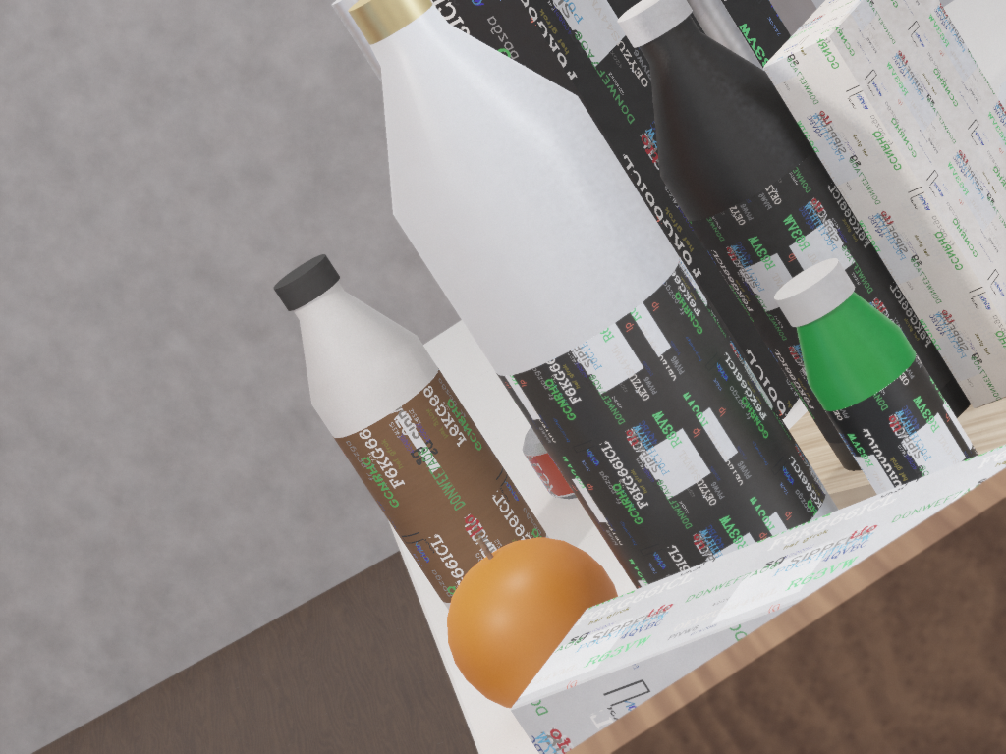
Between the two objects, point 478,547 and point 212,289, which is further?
point 212,289

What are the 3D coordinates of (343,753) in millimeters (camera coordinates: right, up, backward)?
(-201, -474, -4491)

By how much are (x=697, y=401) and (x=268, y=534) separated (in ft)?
12.701

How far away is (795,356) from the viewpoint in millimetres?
1545

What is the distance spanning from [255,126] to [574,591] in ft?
11.758

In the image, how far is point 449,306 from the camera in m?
5.105

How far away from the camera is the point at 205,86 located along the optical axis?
5048mm

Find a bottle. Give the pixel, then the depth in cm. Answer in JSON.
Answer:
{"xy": [870, 381], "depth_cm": 142.1}

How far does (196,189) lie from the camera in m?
5.100

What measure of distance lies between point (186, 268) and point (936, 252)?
12.093 ft

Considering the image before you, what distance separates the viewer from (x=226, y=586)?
5297mm

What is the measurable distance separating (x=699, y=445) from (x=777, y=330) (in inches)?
5.46

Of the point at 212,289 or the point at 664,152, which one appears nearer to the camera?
the point at 664,152

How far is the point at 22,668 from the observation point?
5389mm

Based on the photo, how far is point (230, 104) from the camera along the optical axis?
198.88 inches

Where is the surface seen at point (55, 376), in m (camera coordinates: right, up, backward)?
(-0.656, 0.001, -5.225)

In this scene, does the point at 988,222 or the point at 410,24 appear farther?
the point at 988,222

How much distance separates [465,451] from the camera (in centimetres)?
172.0
